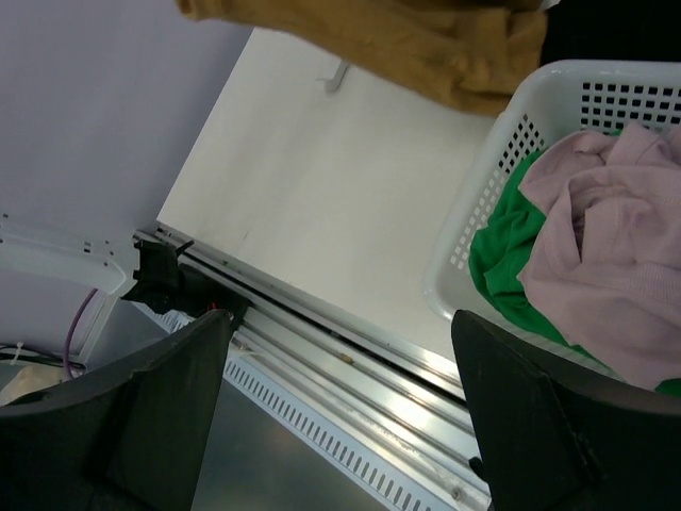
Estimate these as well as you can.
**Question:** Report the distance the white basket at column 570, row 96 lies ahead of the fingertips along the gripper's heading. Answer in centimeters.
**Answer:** About 28.7 cm along the axis.

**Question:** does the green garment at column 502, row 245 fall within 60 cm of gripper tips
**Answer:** Yes

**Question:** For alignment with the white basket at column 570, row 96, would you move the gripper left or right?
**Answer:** For the white basket at column 570, row 96, it's right.

